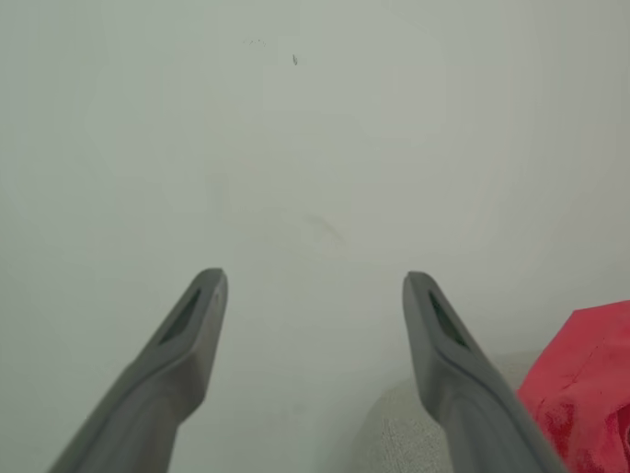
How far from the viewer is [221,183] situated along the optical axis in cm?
43.6

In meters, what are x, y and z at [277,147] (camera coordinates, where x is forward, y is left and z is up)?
(0.431, 0.037, 0.084)

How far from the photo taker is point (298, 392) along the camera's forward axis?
1.674 feet

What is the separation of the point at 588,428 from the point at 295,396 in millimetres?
367

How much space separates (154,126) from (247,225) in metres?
0.125

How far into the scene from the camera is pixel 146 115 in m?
0.413

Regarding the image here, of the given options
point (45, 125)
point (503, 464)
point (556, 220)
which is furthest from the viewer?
point (556, 220)

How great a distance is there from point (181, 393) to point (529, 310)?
19.93 inches

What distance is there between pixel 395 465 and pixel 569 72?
39.3 centimetres

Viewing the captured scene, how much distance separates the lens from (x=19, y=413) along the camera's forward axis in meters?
0.484

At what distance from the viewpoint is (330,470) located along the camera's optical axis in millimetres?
549

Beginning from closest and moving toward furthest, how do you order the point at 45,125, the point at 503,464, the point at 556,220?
1. the point at 503,464
2. the point at 45,125
3. the point at 556,220

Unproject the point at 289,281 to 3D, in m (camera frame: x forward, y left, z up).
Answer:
(0.470, 0.028, -0.047)

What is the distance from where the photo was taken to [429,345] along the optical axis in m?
0.085

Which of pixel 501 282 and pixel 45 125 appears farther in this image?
pixel 501 282

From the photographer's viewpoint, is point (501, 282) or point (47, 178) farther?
point (501, 282)

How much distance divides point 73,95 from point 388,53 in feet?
0.937

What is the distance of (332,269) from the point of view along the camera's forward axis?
47.1 centimetres

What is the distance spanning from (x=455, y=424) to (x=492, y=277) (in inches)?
17.70

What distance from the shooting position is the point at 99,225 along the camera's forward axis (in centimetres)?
43.6

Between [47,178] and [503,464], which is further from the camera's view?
[47,178]

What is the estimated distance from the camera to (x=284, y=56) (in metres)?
0.409

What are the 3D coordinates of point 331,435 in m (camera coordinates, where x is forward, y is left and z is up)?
(0.533, -0.019, -0.243)
